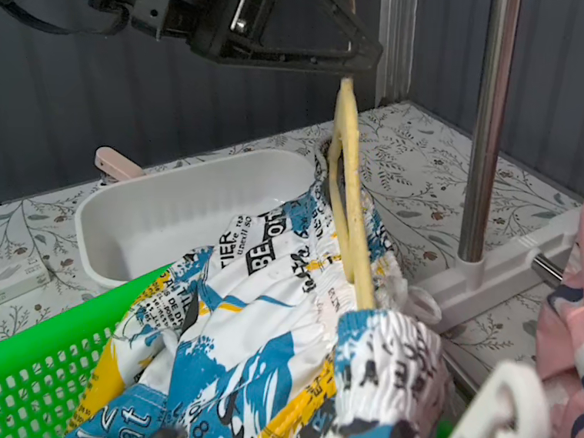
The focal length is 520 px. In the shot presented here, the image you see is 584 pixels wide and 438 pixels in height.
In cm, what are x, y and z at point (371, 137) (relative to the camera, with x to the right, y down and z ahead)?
(12.3, -11.8, 77.1)

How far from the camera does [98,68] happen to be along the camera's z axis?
0.71m

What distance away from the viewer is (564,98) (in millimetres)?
642

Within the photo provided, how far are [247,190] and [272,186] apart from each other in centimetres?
3.0

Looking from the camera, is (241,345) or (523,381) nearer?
(523,381)

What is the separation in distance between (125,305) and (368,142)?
0.48 m

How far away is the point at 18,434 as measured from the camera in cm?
36.3

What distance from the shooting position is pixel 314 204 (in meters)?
0.29

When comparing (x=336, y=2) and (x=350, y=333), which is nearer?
(x=350, y=333)

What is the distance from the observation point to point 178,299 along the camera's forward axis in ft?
1.13

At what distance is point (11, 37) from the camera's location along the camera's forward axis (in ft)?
2.12

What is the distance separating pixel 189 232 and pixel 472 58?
0.50 meters

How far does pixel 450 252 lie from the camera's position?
1.820ft

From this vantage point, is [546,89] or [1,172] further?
[1,172]

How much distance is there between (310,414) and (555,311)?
23.0 centimetres

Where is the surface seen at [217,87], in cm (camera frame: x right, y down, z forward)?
(-10.9, -18.9, 79.0)

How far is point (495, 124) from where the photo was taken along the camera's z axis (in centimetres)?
37.5
